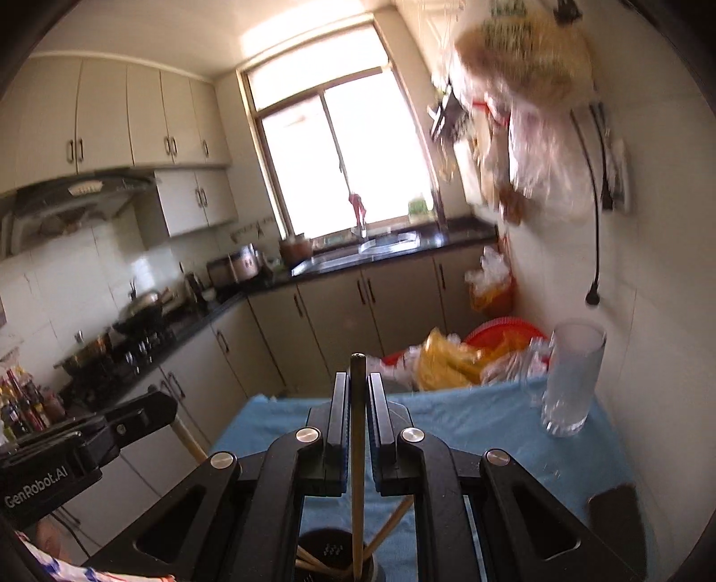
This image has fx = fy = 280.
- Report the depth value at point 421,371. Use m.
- Roughly 0.771 metres.
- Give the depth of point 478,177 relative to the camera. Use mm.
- Roughly 1143 millimetres.
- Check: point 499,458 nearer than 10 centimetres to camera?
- Yes.
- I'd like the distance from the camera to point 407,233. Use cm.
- Roughly 169.9 centimetres.
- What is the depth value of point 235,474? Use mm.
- Roughly 60 millimetres.
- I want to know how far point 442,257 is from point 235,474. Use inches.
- Roughly 51.8 inches.
